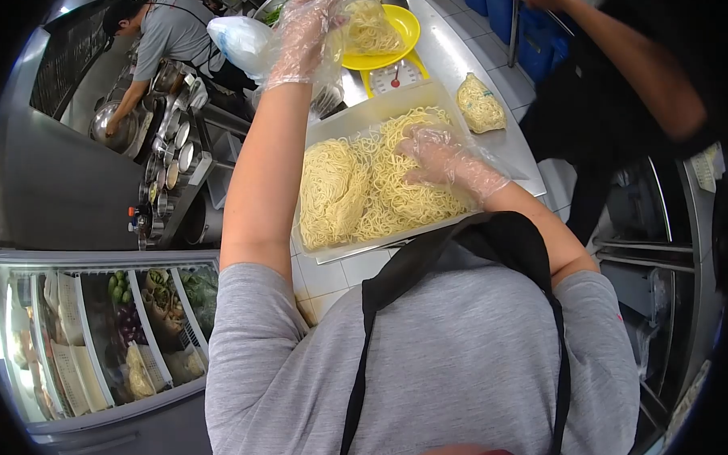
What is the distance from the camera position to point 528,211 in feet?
0.825

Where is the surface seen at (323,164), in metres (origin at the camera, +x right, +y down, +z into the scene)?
(-0.072, -0.113, 0.431)

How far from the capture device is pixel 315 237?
441 millimetres

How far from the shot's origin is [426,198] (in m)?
0.389

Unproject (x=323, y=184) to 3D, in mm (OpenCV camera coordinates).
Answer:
(-72, -76, 432)

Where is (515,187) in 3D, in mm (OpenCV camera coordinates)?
(194, -53, 271)

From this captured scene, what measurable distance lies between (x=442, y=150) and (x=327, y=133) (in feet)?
0.872

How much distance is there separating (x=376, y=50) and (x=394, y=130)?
158 millimetres

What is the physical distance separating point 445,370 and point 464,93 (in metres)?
0.427

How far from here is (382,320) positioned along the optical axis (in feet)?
0.616

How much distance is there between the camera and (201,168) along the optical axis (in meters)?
0.745

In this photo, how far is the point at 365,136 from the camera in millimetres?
495

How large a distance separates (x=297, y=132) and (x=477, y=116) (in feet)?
1.008

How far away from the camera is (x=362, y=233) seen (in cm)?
47.6

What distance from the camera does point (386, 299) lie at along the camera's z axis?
19.2 cm

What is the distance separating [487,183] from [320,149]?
0.293 metres

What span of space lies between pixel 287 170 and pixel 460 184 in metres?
0.217

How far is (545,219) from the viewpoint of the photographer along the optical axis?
242 mm
